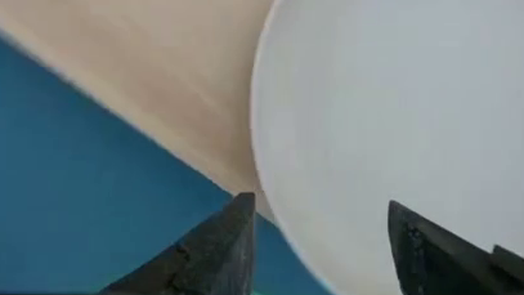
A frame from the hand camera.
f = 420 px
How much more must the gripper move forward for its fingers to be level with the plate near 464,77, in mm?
117
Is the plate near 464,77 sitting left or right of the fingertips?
right
